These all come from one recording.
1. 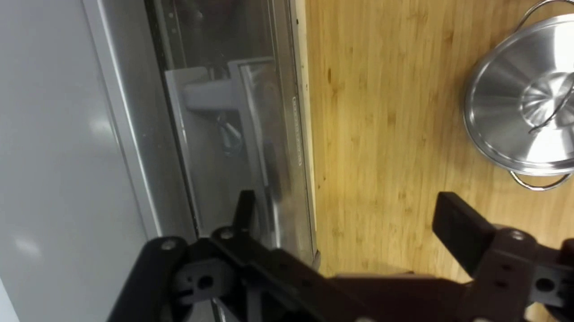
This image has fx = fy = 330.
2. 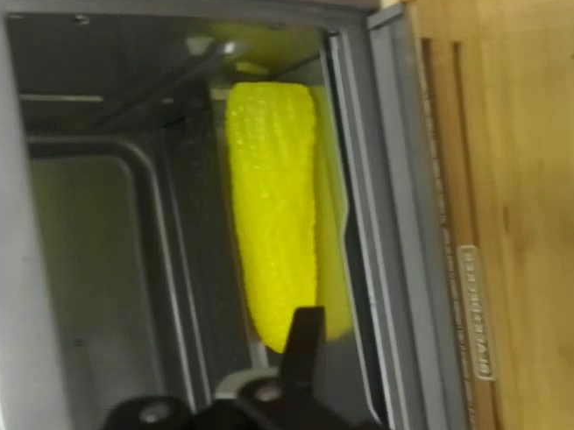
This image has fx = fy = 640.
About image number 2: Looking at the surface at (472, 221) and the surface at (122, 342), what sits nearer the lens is the surface at (472, 221).
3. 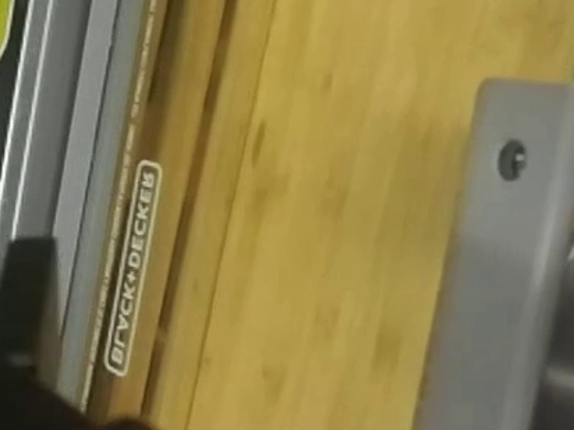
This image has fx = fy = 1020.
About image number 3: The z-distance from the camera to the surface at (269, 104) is 13.5 inches.
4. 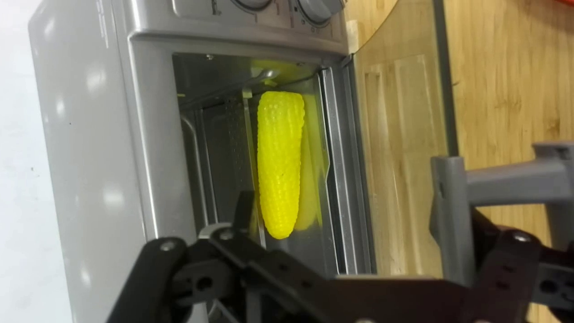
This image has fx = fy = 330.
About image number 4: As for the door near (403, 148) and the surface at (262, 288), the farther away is the door near (403, 148).
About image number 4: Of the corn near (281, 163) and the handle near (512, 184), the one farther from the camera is the corn.
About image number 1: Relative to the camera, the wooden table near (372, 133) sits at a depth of 14.6 inches.
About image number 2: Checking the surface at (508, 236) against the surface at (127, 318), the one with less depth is the surface at (508, 236).
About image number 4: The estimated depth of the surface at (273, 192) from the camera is 13.7 inches.
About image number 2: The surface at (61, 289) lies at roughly 19.0 inches from the camera.
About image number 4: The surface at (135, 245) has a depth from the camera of 8.5 inches.
